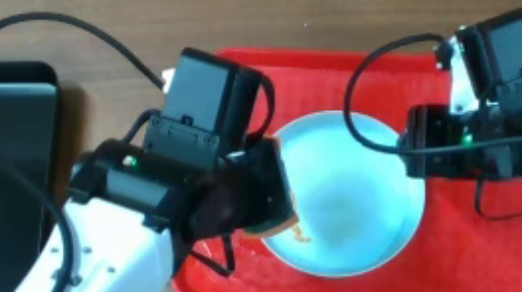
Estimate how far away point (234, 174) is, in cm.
66.9
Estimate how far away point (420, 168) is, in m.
0.81
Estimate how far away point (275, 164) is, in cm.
71.4
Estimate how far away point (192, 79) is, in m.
0.59
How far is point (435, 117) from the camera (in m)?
0.80
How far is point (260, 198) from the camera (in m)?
0.72
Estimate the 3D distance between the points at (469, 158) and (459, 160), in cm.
1.8
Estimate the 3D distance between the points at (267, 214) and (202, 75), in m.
0.16
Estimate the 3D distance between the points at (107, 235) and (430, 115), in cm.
37.1
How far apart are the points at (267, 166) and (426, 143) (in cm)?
15.9
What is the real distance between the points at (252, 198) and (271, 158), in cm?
3.6
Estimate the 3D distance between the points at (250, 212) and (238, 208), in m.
0.04
